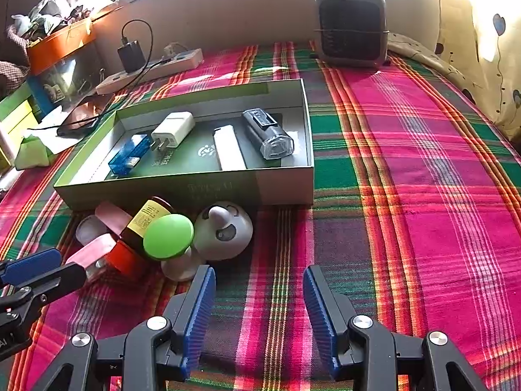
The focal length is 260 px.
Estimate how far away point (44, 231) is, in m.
0.220
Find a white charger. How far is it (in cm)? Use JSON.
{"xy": [172, 131], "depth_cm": 25.2}
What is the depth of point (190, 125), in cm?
27.4
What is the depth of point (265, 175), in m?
0.169
